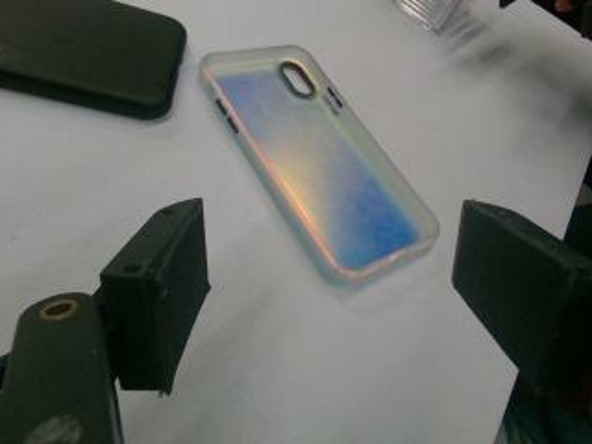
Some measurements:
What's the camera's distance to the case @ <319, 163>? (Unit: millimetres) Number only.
218
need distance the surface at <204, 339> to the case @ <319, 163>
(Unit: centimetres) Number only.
11.3
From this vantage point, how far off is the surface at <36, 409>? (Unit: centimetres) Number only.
4.6
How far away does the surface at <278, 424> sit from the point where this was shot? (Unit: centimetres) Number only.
14.2
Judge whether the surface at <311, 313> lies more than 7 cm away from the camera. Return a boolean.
true
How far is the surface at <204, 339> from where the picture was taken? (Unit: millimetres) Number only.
149
